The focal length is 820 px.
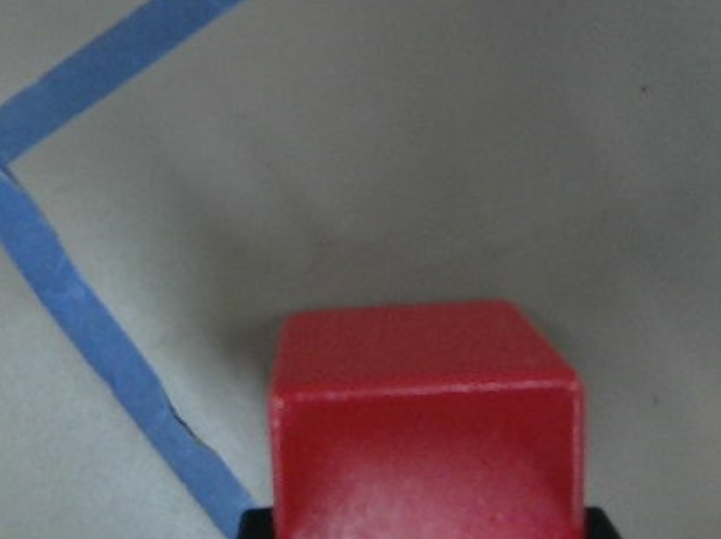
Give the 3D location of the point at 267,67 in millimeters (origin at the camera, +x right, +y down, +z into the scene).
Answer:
(-18, -40, 162)

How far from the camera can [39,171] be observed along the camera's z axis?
6.41 inches

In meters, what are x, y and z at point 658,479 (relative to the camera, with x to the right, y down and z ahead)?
(0.067, 0.048, 0.186)

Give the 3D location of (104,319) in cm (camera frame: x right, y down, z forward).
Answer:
(-5.3, 1.0, 17.0)

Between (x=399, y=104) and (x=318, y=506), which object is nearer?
(x=318, y=506)

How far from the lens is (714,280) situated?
0.177m

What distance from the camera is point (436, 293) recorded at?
17.3cm

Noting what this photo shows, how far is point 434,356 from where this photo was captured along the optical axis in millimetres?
139

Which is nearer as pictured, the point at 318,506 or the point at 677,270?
the point at 318,506

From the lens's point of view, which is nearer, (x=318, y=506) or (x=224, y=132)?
(x=318, y=506)

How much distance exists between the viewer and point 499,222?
17.1 centimetres

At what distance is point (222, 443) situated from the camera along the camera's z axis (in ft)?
0.581

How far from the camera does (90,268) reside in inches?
6.59

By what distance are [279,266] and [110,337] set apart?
0.038 m

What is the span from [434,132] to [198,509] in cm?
9.6

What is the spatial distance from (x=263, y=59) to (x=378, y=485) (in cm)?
8.5

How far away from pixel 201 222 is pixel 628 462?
0.354ft

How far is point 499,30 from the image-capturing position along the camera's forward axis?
163 millimetres

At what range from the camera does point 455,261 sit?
0.565 ft

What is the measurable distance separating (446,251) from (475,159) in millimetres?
20

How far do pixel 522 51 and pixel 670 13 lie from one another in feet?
0.102
